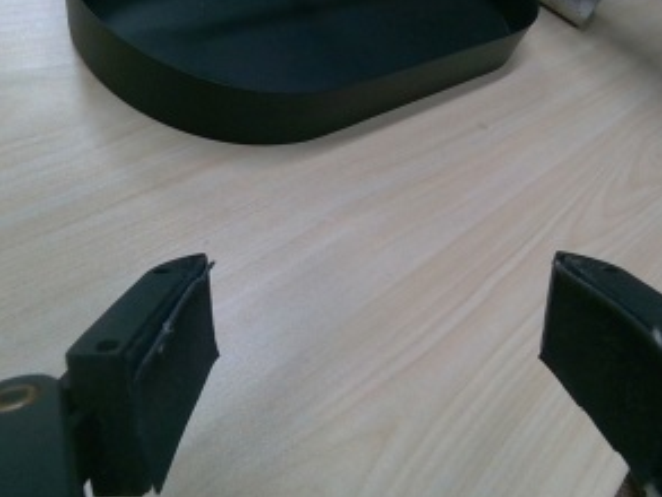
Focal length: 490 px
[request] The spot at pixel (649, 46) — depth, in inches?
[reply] 16.4 inches from the camera.
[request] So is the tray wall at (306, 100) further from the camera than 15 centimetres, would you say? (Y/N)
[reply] Y
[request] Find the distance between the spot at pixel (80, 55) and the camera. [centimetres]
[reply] About 20.8 centimetres from the camera.
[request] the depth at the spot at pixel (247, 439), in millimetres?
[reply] I'd say 146 millimetres.
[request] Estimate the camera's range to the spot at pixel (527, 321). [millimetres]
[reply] 205 millimetres or so.
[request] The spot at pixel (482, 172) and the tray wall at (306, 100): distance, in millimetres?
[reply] approx 103 millimetres
